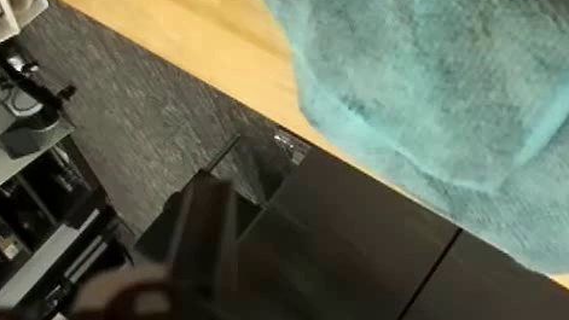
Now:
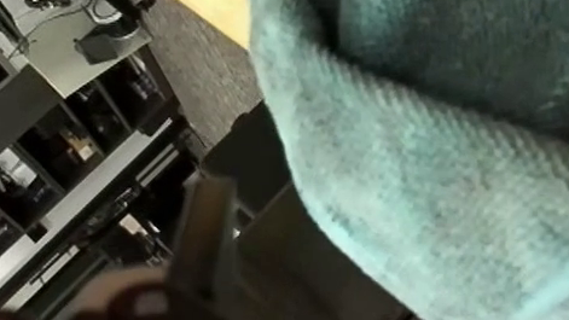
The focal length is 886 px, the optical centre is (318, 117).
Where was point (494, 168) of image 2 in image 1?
[493, 15]
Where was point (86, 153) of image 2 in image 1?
[11, 252]
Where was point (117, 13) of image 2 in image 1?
[38, 105]
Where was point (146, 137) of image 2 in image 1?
[73, 230]
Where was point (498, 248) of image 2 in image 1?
[500, 92]
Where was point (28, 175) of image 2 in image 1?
out of view
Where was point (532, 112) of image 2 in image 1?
out of view
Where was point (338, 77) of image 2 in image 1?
out of view
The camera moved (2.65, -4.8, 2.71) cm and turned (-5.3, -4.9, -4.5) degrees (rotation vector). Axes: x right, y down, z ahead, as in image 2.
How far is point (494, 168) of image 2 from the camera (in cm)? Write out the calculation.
In image 1: (493, 15)
Lens distortion: small
Without the rotation = (493, 15) rotated by (5.3, 4.9, 4.5) degrees = (588, -55)
Disparity in y = -55 - 168 = -223 px
Pixels from centre = -55 - 117 = -172 px
Depth = (focal length * move down - pixels from centre * move ahead) / disparity = (886 * (-4.8) - (-172) * 2.71) / (-223) = (-4252.8 - (-466.12)) / (-223) = -3786.68 / (-223) = 17.0 cm
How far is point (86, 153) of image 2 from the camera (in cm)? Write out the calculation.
In image 1: (11, 252)
Lens distortion: small
Without the rotation = (11, 252) rotated by (5.3, 4.9, 4.5) degrees = (90, 146)
Disparity in y = 146 - 153 = -7 px, too small to triangulate
Estimated depth: about 572.0 cm
